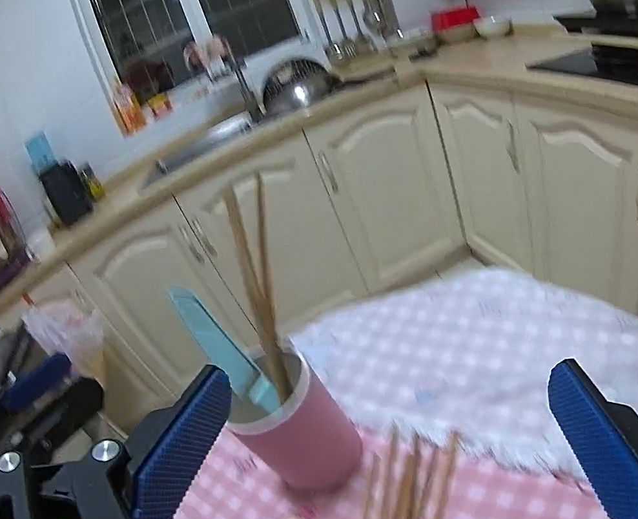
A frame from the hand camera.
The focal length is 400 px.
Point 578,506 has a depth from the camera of one hundred ninety-eight millimetres.
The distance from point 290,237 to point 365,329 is eight hundred sixty-six millimetres.
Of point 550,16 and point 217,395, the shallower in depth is point 217,395.
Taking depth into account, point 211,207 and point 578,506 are one thousand one hundred forty millimetres apart.
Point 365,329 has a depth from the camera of four hundred forty-two millimetres.
